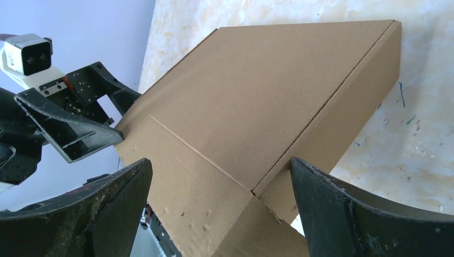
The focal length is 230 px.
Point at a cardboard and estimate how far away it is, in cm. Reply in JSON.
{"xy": [269, 97], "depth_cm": 18.6}
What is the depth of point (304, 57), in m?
0.198
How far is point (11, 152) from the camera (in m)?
0.351
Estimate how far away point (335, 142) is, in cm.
17.5
